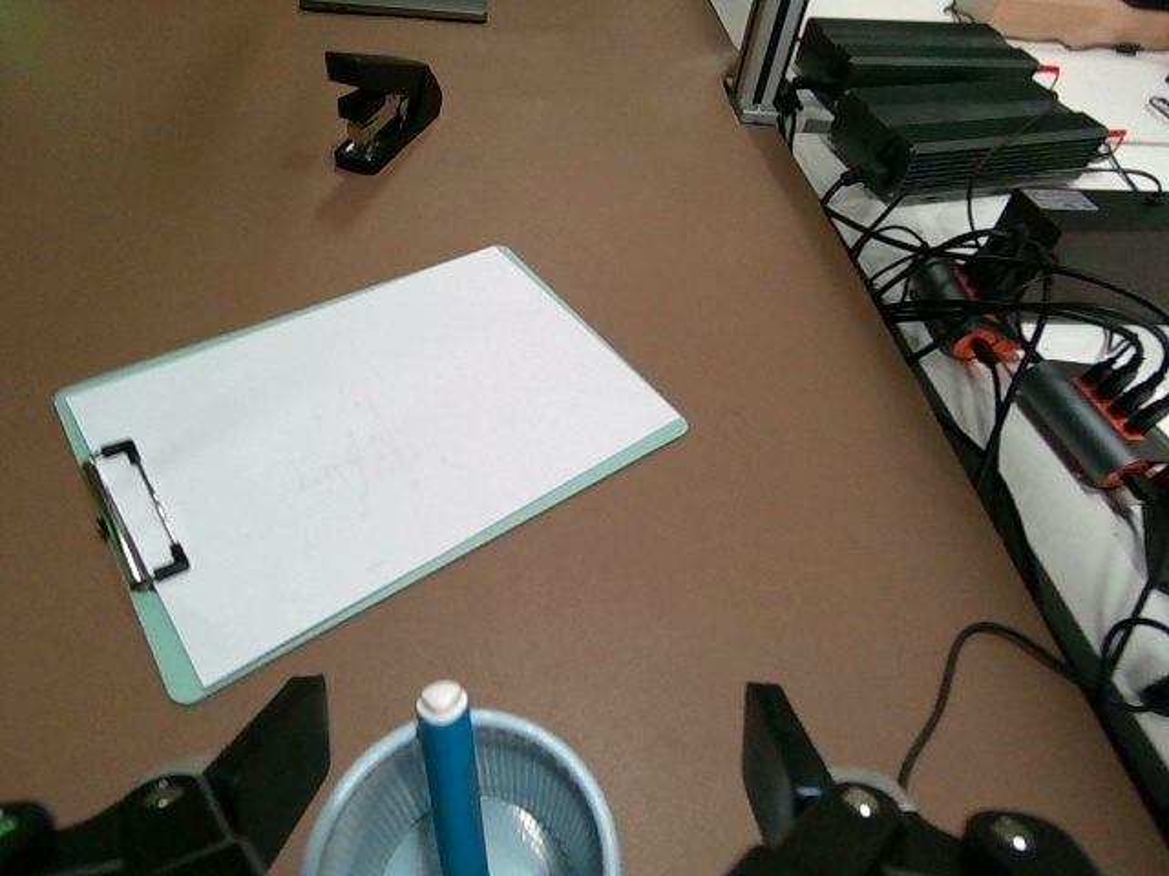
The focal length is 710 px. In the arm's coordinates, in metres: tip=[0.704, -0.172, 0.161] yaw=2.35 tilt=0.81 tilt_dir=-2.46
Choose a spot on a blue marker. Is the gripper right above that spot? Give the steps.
Blue marker: pixel (444, 776)
Where the gripper would land: (527, 822)
Error right in the image ≈ -0.026 m
Error up in the image ≈ -0.002 m
Image right, in the arm's axes = (cos(yaw), sin(yaw)) = (cos(2.35), sin(2.35)) = (-0.703, 0.711)
Image up, in the arm's axes = (-sin(yaw), cos(yaw)) = (-0.711, -0.703)
Move = error right × image right + error up × image up = -0.026 × (-0.703, 0.711) + (-0.002) × (-0.711, -0.703) = (0.020, -0.017) m
Target = tip + move = (0.704, -0.172) + (0.020, -0.017) = (0.724, -0.189) m
Length of the move = √(0.020² + (-0.017)²) = 0.026 m
Lined up (within 0.02 m)? 0.026 ≥ 0.02, so no
